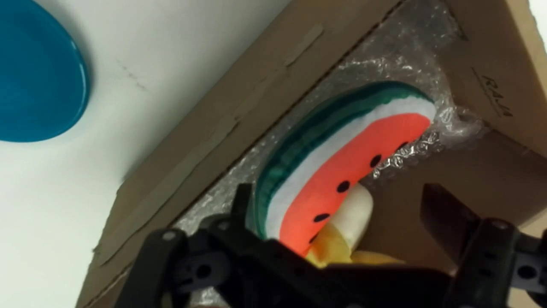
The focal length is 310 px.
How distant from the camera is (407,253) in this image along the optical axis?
23.9 centimetres

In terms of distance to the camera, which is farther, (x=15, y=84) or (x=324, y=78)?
(x=15, y=84)

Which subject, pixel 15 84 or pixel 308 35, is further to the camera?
pixel 15 84

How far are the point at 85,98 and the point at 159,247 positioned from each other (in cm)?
15.3

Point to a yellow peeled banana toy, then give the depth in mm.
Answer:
(352, 214), 231 mm

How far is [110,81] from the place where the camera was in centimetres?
21.3

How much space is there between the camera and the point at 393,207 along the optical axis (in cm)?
26.4

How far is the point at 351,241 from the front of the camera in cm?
23.0

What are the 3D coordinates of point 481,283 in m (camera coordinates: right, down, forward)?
(0.052, 0.032, 0.079)

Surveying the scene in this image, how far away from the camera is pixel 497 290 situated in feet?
0.252

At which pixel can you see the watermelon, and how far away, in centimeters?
[342, 167], 16.5 centimeters

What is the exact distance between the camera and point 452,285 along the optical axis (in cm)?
7.7

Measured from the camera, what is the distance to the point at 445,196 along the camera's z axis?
13.9 centimetres

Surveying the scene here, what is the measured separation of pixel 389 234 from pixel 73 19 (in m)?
0.268

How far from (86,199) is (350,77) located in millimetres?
223

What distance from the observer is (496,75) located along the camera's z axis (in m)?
0.171

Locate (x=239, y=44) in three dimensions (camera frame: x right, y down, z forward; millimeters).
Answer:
(-25, -77, 217)

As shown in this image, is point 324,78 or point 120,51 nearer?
point 324,78

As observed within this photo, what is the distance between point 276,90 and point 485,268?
0.098 meters
